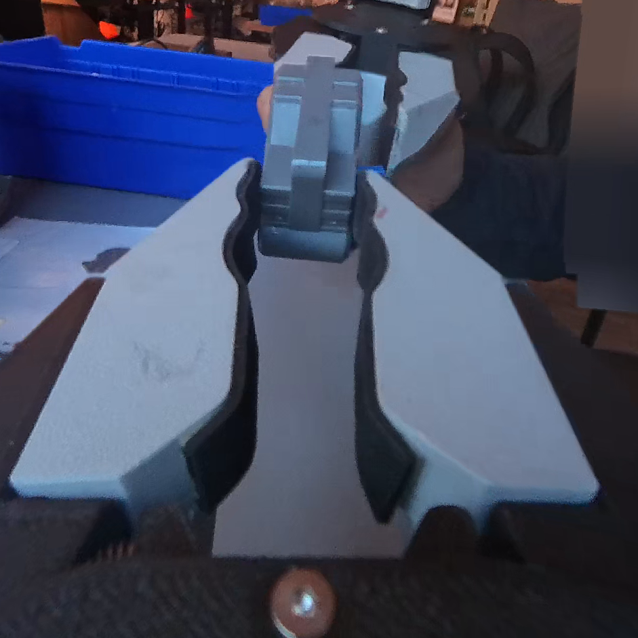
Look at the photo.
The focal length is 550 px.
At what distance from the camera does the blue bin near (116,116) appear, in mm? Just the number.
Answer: 426
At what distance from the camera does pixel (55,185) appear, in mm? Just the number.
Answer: 461
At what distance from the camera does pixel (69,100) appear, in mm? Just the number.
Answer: 417
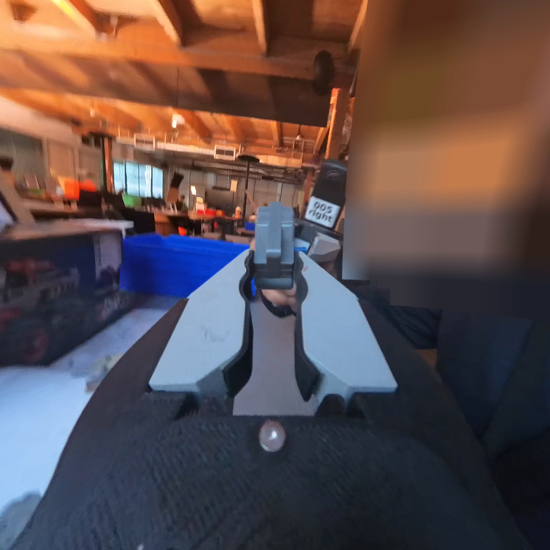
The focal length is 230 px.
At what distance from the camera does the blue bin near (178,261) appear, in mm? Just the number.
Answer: 451
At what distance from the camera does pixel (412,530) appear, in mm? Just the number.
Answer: 38
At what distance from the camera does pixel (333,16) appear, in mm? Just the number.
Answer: 2841
